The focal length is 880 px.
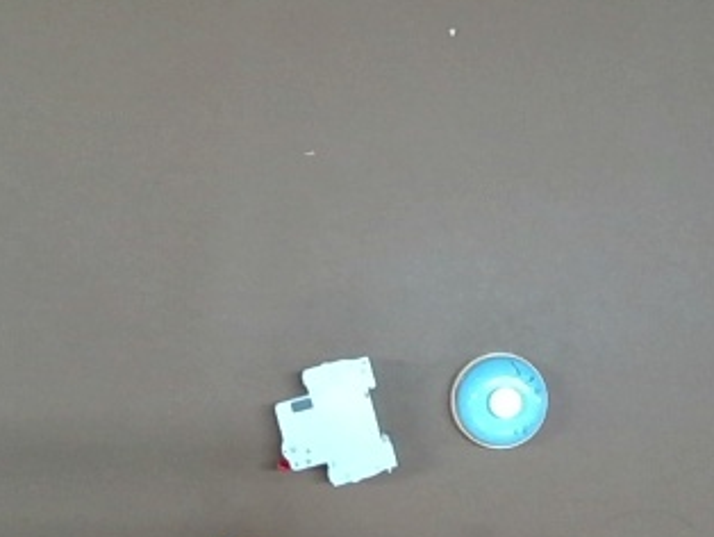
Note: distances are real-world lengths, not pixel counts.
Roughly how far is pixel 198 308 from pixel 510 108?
0.823 feet

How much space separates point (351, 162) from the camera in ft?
1.99

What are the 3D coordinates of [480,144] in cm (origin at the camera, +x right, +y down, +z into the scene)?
(8.4, -8.3, 60.5)

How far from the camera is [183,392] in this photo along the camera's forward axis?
1.940 feet

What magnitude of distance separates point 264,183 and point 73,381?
7.27 inches

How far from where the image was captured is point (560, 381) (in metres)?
0.59

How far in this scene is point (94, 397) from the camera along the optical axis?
592mm

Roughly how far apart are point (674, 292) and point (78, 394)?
409 millimetres

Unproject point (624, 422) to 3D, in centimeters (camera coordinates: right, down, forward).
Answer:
(18.2, 10.4, 58.6)

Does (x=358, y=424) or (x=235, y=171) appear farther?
(x=235, y=171)

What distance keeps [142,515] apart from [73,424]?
0.250 feet

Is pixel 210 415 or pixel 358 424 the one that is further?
pixel 210 415

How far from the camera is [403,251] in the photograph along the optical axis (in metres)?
0.60

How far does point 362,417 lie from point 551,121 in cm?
23.9

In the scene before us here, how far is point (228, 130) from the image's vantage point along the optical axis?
1.996ft

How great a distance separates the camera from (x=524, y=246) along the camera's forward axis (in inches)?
23.56

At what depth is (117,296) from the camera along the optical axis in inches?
23.55

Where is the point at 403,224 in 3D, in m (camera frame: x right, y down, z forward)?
(0.032, -0.029, 0.601)

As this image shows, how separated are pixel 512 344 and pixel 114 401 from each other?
271 millimetres

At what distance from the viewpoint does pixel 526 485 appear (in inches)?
22.94
